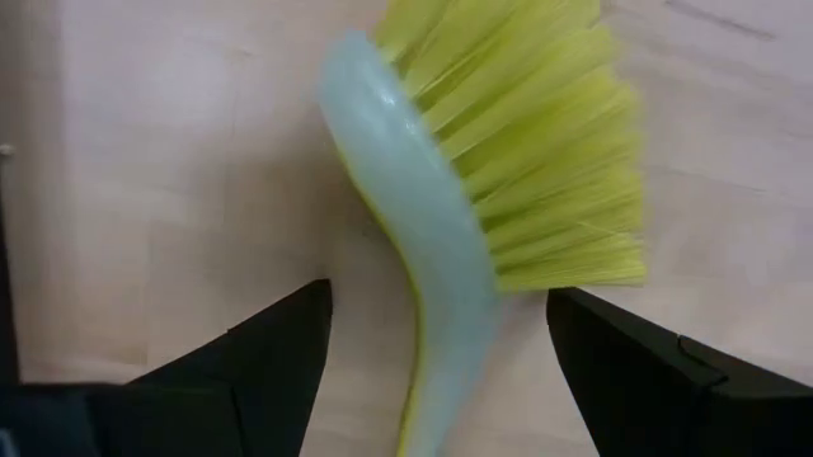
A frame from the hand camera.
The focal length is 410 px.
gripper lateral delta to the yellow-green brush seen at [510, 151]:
right 1.0 centimeters
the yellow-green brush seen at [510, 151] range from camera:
8.2 centimeters
